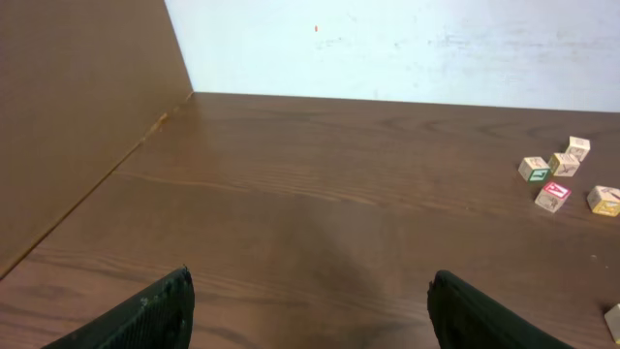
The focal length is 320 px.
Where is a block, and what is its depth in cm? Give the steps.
Pixel: (554, 194)
Edge pixels: (545, 209), (559, 185)
Size in the image = √((559 − 545)² + (209 − 185)²) = 28 px
Physical size ≈ 4.1 cm
Distance = focal length × physical size ÷ size in the image = 320 × 4.1 ÷ 28 = 46.9 cm
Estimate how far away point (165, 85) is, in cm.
73.2
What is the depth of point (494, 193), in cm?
50.8
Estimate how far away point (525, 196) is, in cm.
49.8
